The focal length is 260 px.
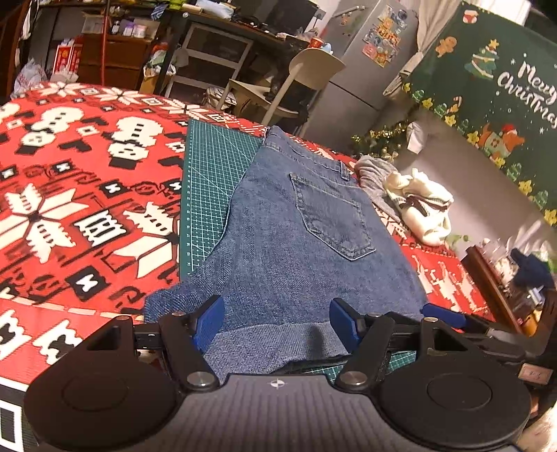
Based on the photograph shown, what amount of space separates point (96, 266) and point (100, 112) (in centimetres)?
27.9

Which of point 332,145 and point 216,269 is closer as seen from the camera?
point 216,269

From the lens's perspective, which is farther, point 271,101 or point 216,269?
point 271,101

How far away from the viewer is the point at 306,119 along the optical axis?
1.162 m

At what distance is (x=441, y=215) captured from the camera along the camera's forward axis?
496 mm

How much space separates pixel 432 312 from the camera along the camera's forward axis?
25.7cm

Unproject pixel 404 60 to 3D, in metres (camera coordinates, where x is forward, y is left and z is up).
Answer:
(1.291, -0.870, 1.256)

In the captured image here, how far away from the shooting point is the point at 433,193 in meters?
0.492

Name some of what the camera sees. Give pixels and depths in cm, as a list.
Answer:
- cutting mat (212, 181): 28.0 cm

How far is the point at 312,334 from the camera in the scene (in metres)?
0.167

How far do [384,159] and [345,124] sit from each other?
0.385 meters

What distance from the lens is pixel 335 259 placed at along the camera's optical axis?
26.0 centimetres

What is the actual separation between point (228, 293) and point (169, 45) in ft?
5.052

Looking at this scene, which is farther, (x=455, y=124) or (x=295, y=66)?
(x=455, y=124)

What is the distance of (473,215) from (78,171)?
4.874 ft

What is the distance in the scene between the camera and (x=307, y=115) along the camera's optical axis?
45.56 inches

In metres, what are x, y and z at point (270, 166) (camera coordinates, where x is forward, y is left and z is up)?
(0.317, 0.009, 0.096)

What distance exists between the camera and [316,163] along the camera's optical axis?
40.8 centimetres
